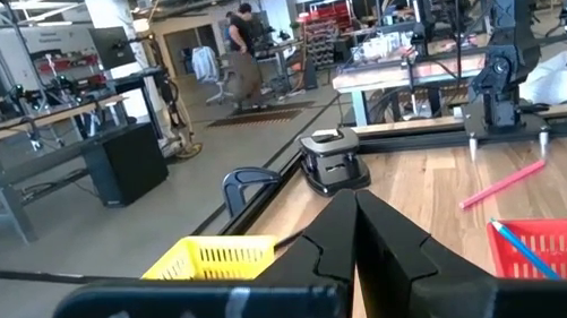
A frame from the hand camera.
Moving straight along its axis, the tool tip reaches the level of the grey-blue pencil at x=523, y=249 after 152 millimetres.
Measured left/right from the fingertips, the grey-blue pencil at x=523, y=249 sits 149 millimetres to the right.
